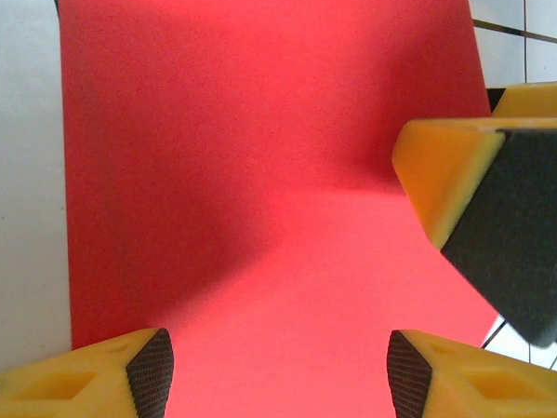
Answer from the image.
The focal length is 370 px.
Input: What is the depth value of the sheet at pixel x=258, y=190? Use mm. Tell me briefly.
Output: Seen from the camera, the sheet at pixel x=258, y=190 lies at a depth of 112 mm.
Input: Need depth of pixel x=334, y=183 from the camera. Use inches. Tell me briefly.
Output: The range from the camera to pixel x=334, y=183 is 5.2 in.
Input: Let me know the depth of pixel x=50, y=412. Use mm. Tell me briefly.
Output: Looking through the camera, pixel x=50, y=412 is about 58 mm away.
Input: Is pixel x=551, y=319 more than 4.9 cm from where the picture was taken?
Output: Yep.
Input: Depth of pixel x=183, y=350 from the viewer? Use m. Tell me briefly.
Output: Pixel x=183, y=350 lies at roughly 0.098 m from the camera.
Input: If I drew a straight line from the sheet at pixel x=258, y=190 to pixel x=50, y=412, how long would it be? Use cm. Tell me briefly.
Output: distance from the sheet at pixel x=258, y=190 to pixel x=50, y=412 is roughly 7.3 cm
